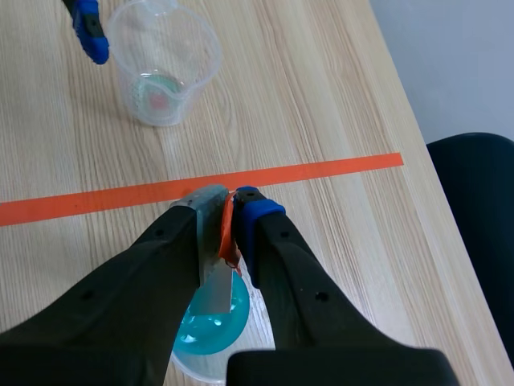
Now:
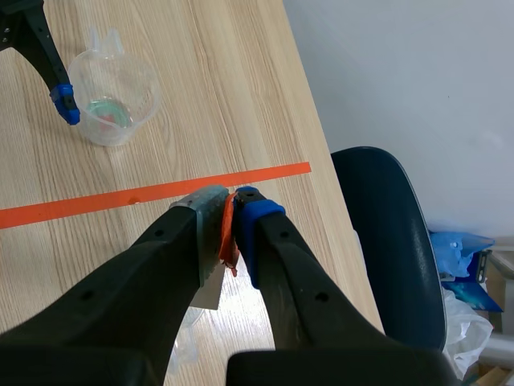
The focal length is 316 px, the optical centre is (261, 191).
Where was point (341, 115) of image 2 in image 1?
[419, 114]
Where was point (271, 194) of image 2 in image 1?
[356, 190]
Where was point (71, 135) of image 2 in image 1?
[117, 114]
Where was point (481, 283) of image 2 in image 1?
out of view
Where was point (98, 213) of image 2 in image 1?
[145, 207]
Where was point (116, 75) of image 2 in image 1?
[170, 47]
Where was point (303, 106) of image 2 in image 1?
[388, 87]
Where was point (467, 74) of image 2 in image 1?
out of view
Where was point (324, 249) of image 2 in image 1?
[425, 264]
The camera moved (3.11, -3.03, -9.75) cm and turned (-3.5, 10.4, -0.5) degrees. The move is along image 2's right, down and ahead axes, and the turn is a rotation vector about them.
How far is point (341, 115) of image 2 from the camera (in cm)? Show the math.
Match in image 1: (419, 114)
Lens distortion: small
Corrected for the turn = (419, 114) rotated by (3.5, -10.4, 0.5) degrees = (355, 100)
Disparity in y = 100 - 115 = -15 px
Pixels from centre = 100 - 191 = -91 px
Depth = (focal length · move down - pixels from centre · move ahead) / disparity = (316 · (-3.03) - (-91) · (-9.75)) / (-15) = (-957.48 - 887.25) / (-15) = -1844.73 / (-15) = 123.0 cm
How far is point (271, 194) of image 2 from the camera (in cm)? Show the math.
Match in image 1: (356, 190)
Lens distortion: small
Corrected for the turn = (356, 190) rotated by (3.5, -10.4, 0.5) degrees = (296, 172)
Disparity in x = 296 - 271 = 25 px
Pixels from centre = 296 - 261 = 35 px
Depth = (focal length · move right - pixels from centre · move ahead) / disparity = (316 · 3.11 - 35 · (-9.75)) / 25 = (982.76 - (-341.25)) / 25 = 1324.01 / 25 = 53.0 cm
